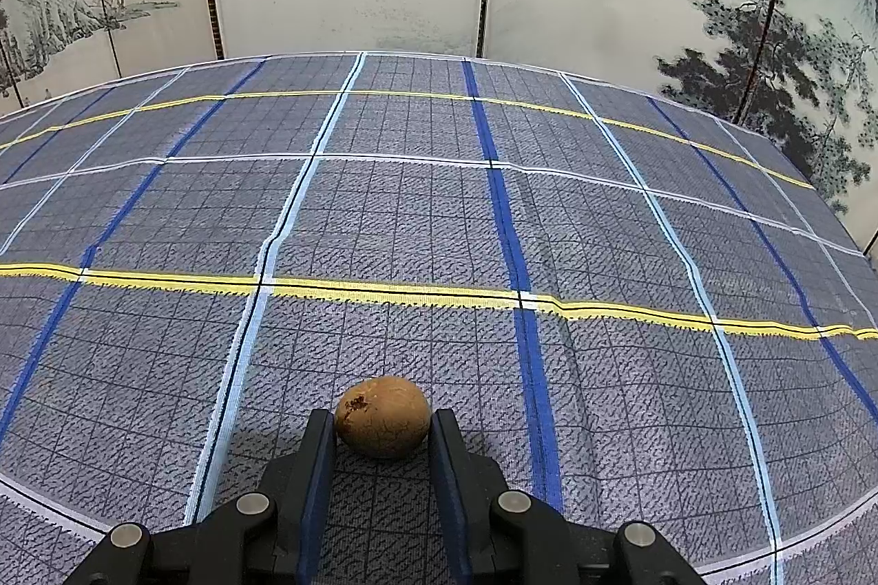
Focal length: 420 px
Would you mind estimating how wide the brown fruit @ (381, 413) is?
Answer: Around 2.6 centimeters
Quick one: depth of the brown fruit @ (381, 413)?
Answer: Around 11.1 centimeters
